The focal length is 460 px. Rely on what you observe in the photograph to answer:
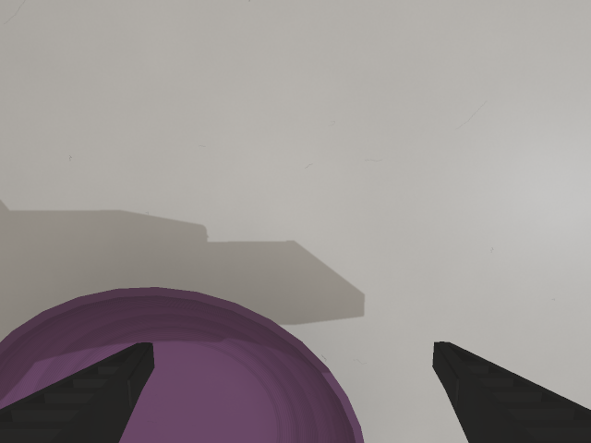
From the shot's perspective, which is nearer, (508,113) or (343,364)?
(508,113)

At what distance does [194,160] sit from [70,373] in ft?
0.32

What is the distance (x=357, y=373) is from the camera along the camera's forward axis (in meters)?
0.20

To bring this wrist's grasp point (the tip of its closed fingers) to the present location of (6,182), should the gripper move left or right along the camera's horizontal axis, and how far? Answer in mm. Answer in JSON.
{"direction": "left", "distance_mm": 109}

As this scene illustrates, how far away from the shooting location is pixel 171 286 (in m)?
0.19

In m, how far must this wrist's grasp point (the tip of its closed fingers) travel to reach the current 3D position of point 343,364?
0.05

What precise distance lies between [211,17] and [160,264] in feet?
0.31

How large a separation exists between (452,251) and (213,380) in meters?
0.11

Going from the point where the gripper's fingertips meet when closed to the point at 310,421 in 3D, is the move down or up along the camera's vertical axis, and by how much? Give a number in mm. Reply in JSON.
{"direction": "down", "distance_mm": 35}

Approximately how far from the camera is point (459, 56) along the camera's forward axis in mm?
167

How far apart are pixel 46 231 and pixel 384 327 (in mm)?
140

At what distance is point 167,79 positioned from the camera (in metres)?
0.17

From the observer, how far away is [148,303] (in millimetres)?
163

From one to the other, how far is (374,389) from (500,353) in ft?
0.18

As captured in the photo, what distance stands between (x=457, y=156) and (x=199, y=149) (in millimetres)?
98

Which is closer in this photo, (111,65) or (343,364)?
(111,65)

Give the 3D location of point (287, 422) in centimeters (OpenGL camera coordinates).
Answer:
(-0.3, -8.4, -19.2)

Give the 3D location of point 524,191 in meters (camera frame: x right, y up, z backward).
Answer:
(0.089, 0.012, -0.179)

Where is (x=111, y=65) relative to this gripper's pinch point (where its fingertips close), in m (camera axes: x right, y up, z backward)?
(-0.066, 0.101, -0.010)

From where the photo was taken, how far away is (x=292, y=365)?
0.17m

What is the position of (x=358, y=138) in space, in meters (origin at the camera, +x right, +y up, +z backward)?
(0.024, 0.031, -0.173)

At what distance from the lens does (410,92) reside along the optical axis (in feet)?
0.56

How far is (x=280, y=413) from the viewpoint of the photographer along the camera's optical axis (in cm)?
19.3

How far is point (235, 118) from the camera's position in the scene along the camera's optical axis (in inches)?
6.74
